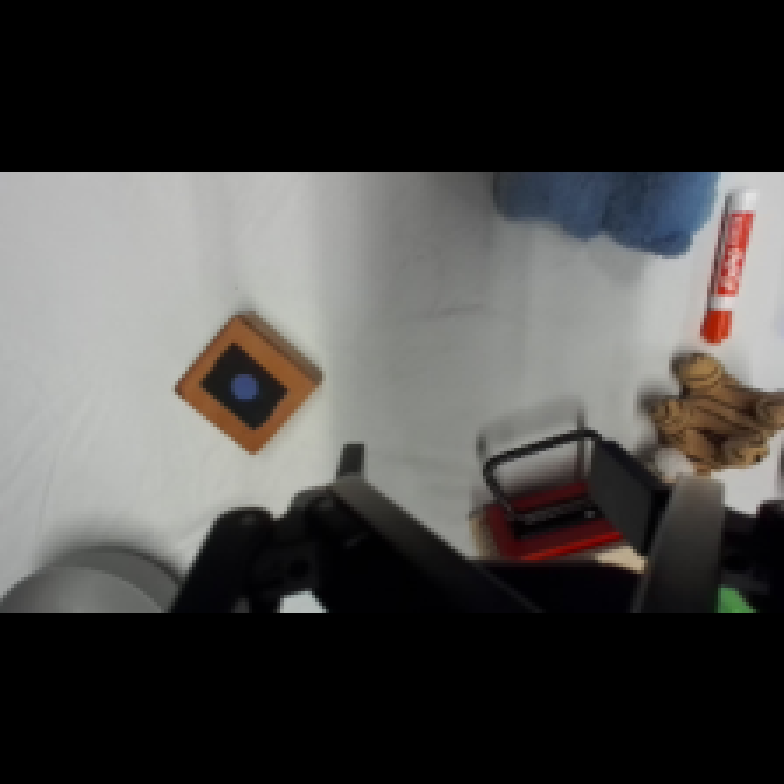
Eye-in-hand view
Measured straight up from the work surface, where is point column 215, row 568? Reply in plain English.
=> Relative to the work surface, the height of point column 215, row 568 is 31.4 cm.
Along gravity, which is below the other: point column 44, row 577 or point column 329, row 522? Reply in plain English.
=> Of point column 44, row 577 and point column 329, row 522, point column 44, row 577 is lower.
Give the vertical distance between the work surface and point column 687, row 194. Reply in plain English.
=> Relative to the work surface, the height of point column 687, row 194 is 8.4 cm.
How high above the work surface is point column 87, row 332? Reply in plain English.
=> Relative to the work surface, the height of point column 87, row 332 is 0.0 cm.
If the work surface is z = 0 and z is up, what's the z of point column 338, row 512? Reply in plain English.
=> Relative to the work surface, the height of point column 338, row 512 is 29.6 cm.
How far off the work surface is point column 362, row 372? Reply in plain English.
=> Measured up from the work surface, point column 362, row 372 is at 0.0 cm.
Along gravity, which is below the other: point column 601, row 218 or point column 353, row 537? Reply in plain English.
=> The one that's lower is point column 601, row 218.
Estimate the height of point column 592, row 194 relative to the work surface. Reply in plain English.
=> Relative to the work surface, the height of point column 592, row 194 is 5.0 cm.
